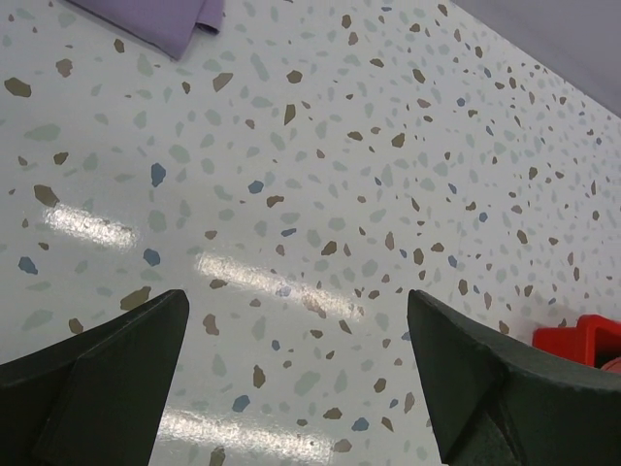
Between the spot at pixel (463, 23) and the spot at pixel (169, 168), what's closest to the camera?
The spot at pixel (169, 168).
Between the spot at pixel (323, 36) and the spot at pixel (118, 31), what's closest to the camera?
The spot at pixel (118, 31).
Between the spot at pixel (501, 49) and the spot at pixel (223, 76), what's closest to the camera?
The spot at pixel (223, 76).
